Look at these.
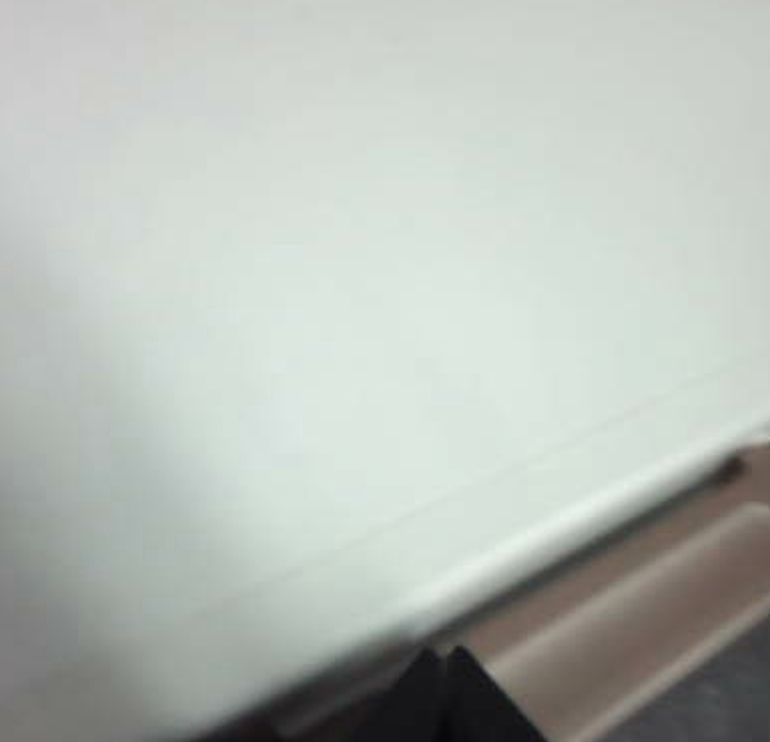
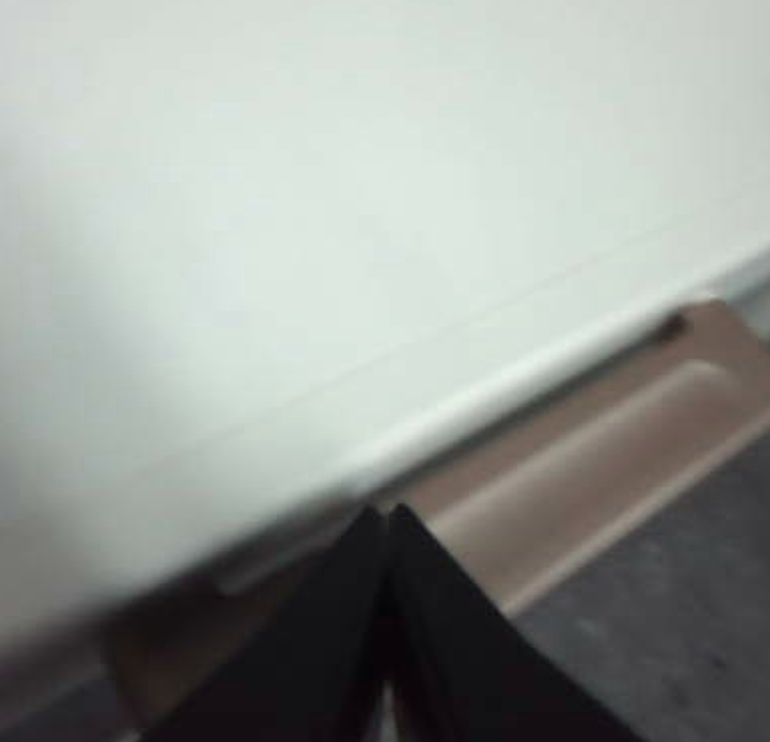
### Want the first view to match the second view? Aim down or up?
down

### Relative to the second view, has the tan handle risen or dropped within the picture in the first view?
dropped

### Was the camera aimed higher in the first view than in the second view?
yes

